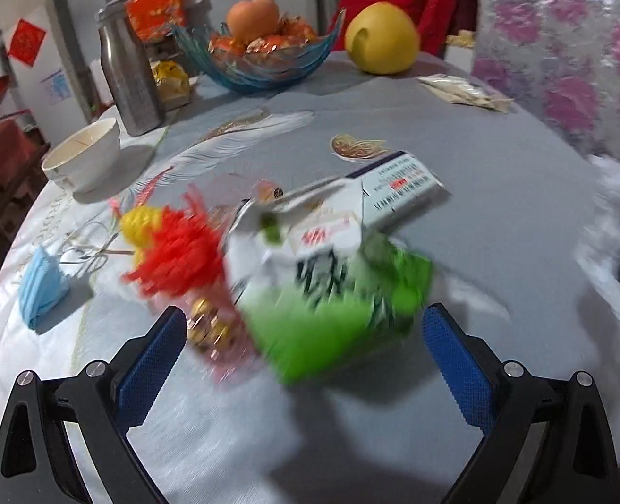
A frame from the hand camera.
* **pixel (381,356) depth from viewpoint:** 0.15 metres
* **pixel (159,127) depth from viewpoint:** 0.35 metres
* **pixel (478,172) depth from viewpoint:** 0.24 metres
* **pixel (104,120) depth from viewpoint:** 0.28 metres
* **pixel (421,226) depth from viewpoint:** 0.20 metres
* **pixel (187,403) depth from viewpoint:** 0.13 metres
